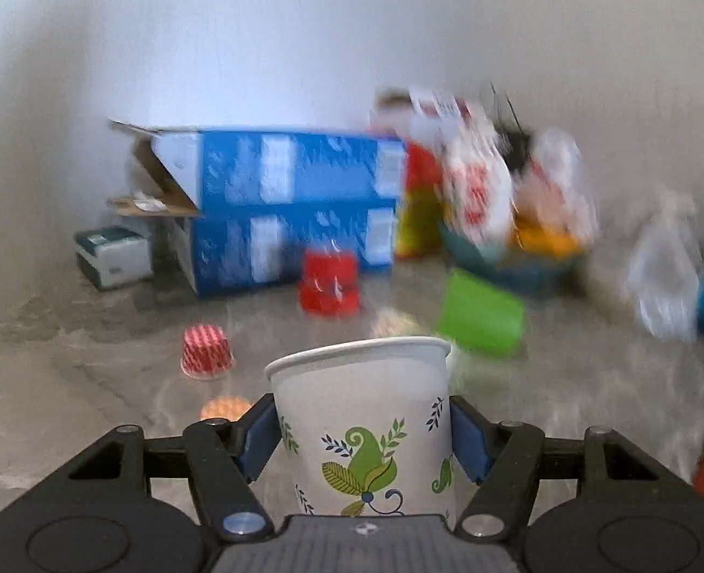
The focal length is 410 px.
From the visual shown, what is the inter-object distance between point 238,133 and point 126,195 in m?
0.307

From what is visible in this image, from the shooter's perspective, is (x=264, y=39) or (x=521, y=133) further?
(x=521, y=133)

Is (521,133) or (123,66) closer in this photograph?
(123,66)

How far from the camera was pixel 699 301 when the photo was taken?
43.9 cm

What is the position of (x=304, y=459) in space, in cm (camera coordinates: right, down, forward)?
(-1.5, 5.3, 11.7)

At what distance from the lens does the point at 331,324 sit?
17.25 inches

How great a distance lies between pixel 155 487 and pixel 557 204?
1.992ft

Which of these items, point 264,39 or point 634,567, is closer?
point 634,567

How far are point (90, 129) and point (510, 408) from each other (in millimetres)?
709

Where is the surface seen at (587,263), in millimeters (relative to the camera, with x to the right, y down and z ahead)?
(367, -40, 555)

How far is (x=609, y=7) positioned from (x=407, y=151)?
709mm

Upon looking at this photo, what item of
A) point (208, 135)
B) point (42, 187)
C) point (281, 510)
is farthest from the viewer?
point (42, 187)

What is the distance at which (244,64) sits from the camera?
65.5 cm

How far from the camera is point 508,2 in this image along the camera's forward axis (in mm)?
869

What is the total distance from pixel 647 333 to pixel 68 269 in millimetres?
913

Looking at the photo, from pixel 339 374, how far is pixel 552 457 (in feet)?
0.210

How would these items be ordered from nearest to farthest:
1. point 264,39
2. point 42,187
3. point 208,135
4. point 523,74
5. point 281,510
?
point 281,510 → point 208,135 → point 42,187 → point 264,39 → point 523,74

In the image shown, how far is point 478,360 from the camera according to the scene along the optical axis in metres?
0.380

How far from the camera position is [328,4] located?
69.6 centimetres

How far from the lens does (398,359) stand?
0.116 m

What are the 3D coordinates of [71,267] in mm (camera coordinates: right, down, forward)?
(-483, -41, 575)

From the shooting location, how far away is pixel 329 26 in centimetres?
71.8

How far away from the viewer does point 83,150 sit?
535 mm
